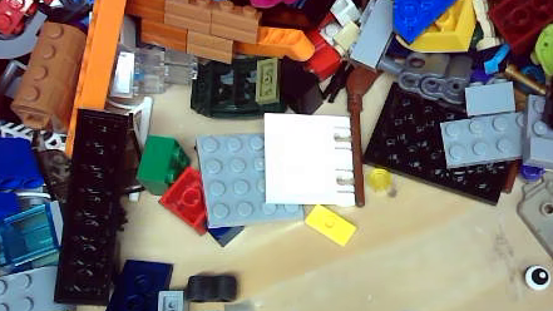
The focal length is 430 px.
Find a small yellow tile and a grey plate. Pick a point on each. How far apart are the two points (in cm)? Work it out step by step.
Small yellow tile: pixel (330, 225), depth ≈ 19.6 cm
Grey plate: pixel (236, 176), depth ≈ 19.4 cm
Difference in the image plane ≈ 4.7 cm
Depth difference = 19.6 − 19.4 = 0.2 cm
Total distance = √(difference in the image plane² + depth difference²) = √(4.7² + 0.2²) = 4.7 cm
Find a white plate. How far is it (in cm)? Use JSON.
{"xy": [309, 158], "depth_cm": 19.5}
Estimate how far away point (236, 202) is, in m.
0.193
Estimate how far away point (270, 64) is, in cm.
19.7
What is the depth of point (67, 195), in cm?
19.7
